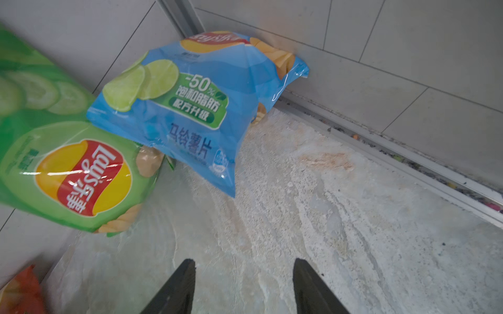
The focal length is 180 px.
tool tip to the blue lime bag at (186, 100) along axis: 0.090m
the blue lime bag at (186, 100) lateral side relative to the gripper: left
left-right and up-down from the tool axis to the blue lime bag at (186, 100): left by 0.049m, up by 0.068m
